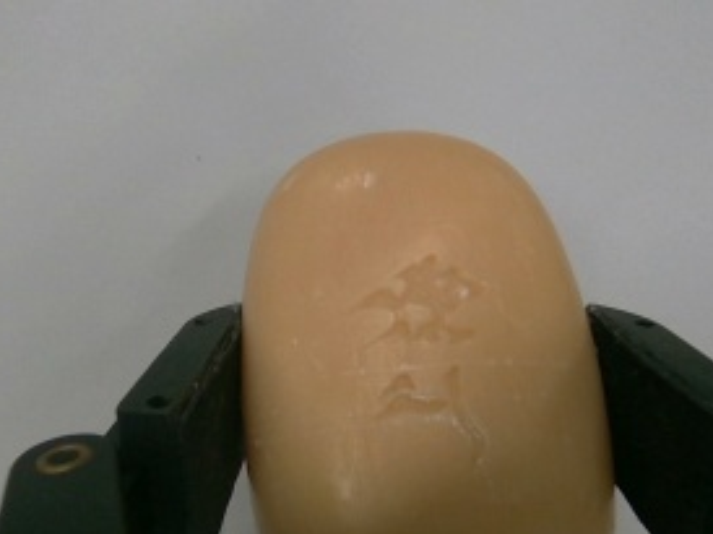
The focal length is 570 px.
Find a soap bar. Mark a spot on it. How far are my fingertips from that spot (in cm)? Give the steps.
Where the fingertips would meet: pixel (407, 345), depth ≈ 11.2 cm
Soap bar: pixel (428, 436), depth ≈ 7.3 cm
Ahead = object depth - fingertip depth = 7.3 - 11.2 = -3.9 cm
Right of the fingertips ≈ -0.1 cm
Down from the fingertips ≈ 1.0 cm
Straight-line distance = √(ahead² + right² + down²) = √((-3.9)² + (-0.1)² + 1.0²) = 4.0 cm
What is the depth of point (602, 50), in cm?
16.3
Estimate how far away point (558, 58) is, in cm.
16.2
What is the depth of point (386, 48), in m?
0.16
